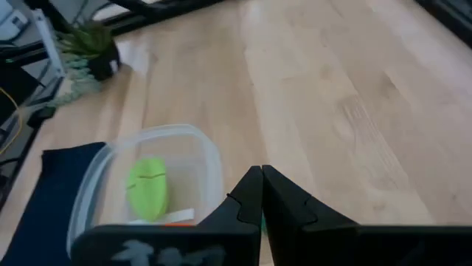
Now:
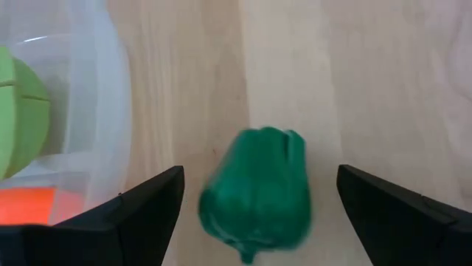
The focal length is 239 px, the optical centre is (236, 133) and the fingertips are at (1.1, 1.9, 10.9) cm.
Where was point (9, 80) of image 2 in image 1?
[163, 172]
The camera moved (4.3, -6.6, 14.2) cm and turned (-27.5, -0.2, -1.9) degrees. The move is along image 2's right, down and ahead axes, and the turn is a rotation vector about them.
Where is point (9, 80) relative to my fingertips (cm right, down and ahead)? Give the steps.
Match in image 1: (163, 172)
Lens distortion: small
Corrected for the turn = (163, 172) rotated by (27.5, 0.2, 1.9) degrees = (162, 52)
Shift in x = 162 - 9 = 153 px
Pixels from centre = 162 - 236 = -74 px
Depth = (focal length * move right - pixels from centre * move ahead) / shift = (239 * 4.3 - (-74) * 14.2) / 153 = (1027.7 - (-1050.8)) / 153 = 2078.5 / 153 = 13.6 cm
Right of the camera = (x - centre x) * depth / focal length = (9 - 236) * 13.6 / 239 = -12.9 cm
Down from the camera = (y - centre y) * depth / focal length = (80 - 133) * 13.6 / 239 = -3.0 cm
Offset = (right, down, depth) - fingertips = (-12.9, -3.0, 13.6) - (1.1, 1.9, 10.9) = (-14.0, -4.9, 2.7) cm
Between the fingers? no
